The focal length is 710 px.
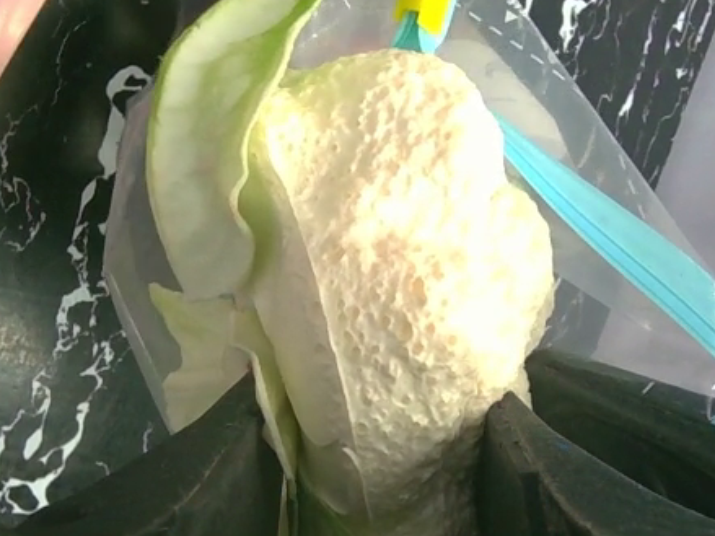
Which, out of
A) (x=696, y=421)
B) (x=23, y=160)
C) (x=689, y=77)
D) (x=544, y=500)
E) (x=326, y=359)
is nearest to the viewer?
(x=544, y=500)

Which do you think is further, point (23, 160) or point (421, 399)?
point (23, 160)

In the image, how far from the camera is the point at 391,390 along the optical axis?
0.353ft

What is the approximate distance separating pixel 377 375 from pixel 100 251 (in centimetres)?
25.9

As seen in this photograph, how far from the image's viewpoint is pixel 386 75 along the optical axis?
0.117 metres

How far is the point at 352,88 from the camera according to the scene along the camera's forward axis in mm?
117

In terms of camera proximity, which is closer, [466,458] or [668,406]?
[466,458]

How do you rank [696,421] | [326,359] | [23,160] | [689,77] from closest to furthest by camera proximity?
1. [326,359]
2. [696,421]
3. [23,160]
4. [689,77]

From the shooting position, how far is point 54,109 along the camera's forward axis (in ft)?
1.010

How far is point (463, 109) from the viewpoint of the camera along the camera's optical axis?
0.116 m

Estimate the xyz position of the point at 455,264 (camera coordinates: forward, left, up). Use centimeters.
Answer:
(11.1, -1.6, 0.0)

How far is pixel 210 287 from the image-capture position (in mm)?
119

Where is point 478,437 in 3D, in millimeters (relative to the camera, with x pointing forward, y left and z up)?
(115, -20, -28)

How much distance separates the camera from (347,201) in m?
0.110

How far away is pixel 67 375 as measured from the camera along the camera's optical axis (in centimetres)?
33.6

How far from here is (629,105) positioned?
629mm

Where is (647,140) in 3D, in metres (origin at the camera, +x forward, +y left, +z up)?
(0.667, -0.278, 0.121)

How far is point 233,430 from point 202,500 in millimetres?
25

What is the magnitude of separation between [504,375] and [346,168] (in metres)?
0.042

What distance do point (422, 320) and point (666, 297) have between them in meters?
0.059

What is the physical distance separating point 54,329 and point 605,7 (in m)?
0.480

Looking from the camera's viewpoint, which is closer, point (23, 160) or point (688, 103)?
point (23, 160)

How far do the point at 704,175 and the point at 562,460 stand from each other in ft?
2.415
